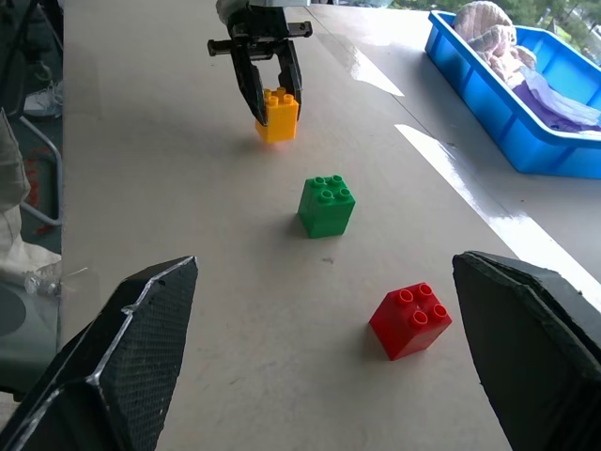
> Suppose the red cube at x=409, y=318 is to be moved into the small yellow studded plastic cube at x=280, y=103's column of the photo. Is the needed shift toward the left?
Yes
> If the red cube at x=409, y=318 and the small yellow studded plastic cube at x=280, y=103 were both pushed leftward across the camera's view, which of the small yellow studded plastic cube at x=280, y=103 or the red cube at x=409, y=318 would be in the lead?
The small yellow studded plastic cube
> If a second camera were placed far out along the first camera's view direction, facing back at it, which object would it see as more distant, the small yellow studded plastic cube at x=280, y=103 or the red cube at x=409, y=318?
The red cube
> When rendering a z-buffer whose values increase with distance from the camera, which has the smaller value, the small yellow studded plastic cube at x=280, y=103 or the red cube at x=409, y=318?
The red cube
